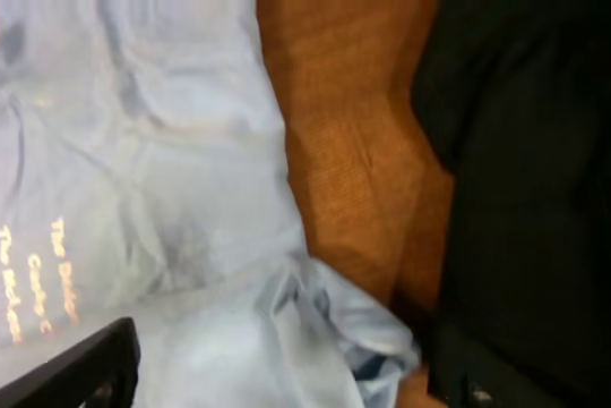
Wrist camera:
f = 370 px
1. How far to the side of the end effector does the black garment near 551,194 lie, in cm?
9.9cm right
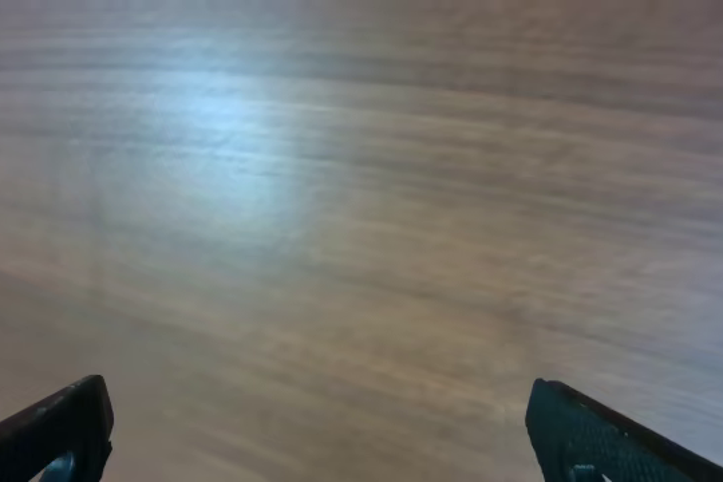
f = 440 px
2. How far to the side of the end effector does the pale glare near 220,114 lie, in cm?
6.3cm left
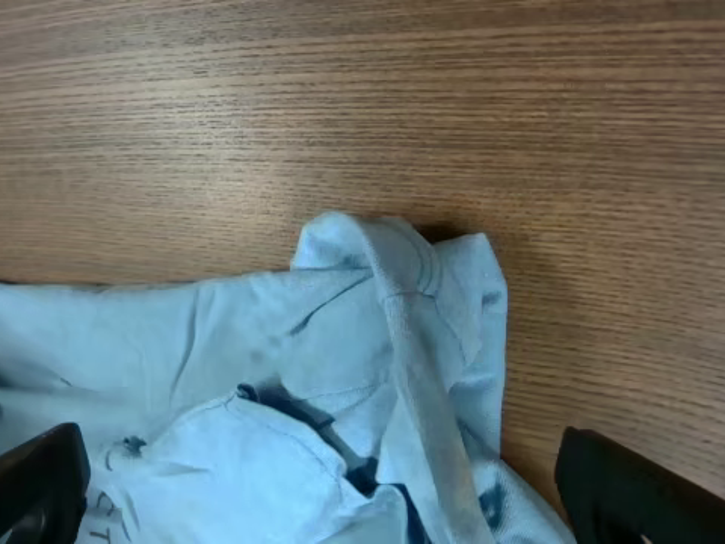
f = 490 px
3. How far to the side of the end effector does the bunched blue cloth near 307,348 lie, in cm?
1.1cm left
